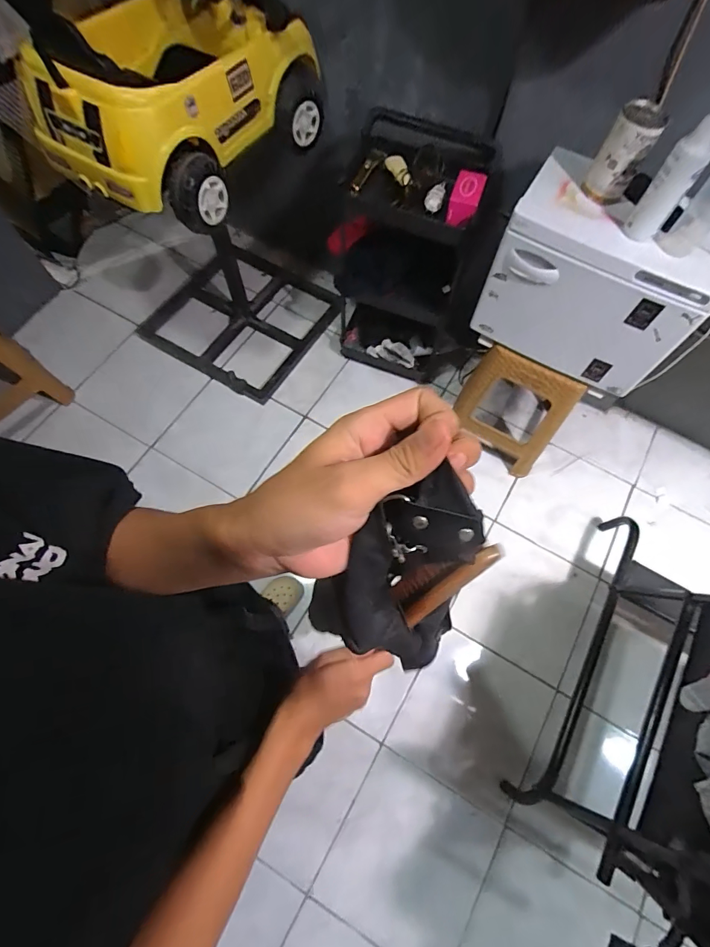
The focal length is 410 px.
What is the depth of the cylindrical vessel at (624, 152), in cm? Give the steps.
Edge pixels: (654, 102), (591, 200)
True size ~ 23.9 cm
Apparent size = sqrt((654 - 591)**2 + (200 - 102)**2) = 117 px
Distance from the camera = focal length * true size / apparent size = 410 * 23.9 / 117 = 83.8 cm
